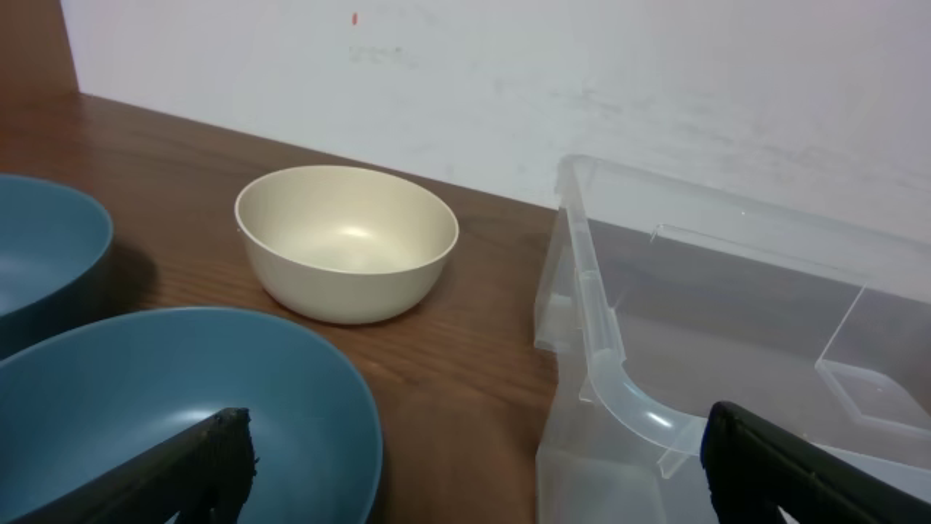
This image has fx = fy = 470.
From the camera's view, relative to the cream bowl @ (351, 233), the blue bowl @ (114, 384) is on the left.
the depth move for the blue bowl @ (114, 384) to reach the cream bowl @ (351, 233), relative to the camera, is farther
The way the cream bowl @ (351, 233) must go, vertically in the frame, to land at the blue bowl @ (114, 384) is down.
